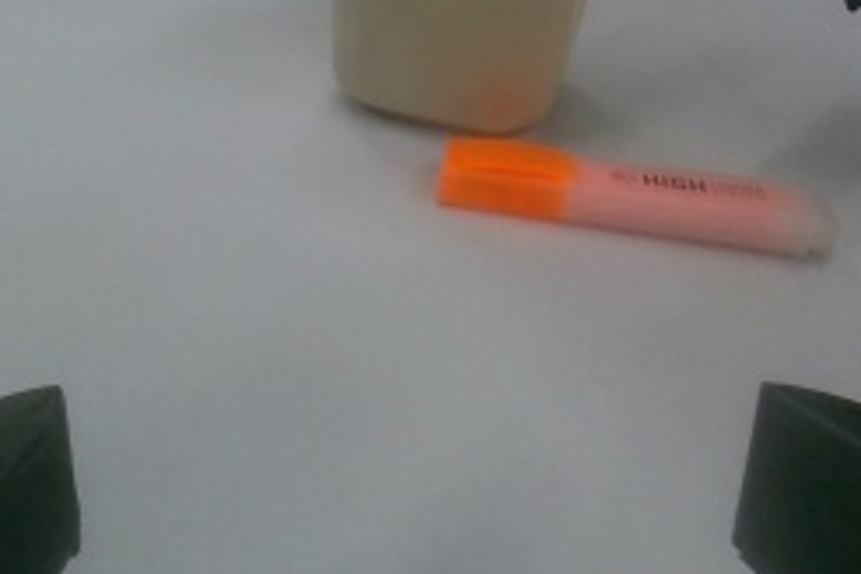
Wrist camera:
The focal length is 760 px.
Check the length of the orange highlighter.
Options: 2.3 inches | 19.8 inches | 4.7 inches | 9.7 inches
4.7 inches
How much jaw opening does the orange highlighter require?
0.8 inches
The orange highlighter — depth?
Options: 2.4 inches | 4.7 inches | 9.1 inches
9.1 inches
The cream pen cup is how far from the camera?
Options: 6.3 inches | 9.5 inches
9.5 inches
